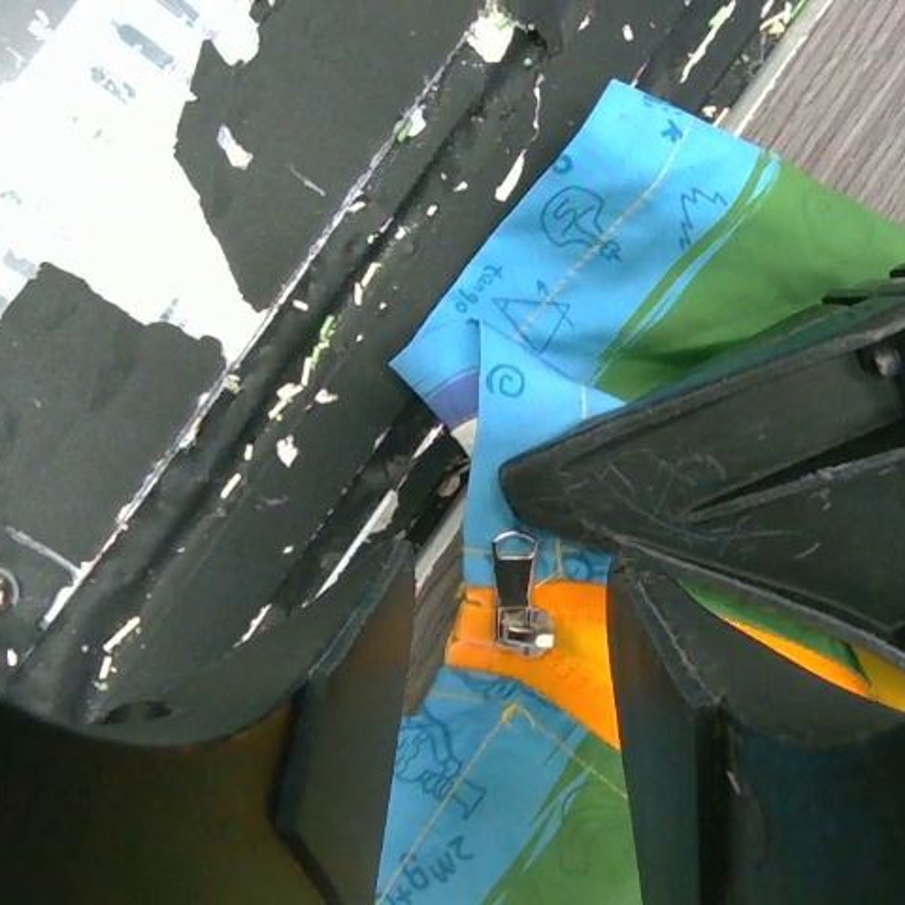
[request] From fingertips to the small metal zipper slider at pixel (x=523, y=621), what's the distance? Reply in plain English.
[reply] It measures 1.9 cm.
